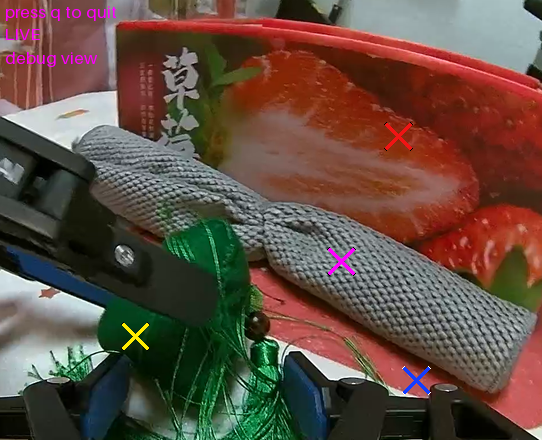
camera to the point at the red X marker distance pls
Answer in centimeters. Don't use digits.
twenty-one centimetres
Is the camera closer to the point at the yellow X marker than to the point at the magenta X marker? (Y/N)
Y
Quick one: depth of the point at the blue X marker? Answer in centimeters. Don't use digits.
eighteen centimetres
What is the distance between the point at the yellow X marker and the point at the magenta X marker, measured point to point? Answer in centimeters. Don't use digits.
eleven centimetres
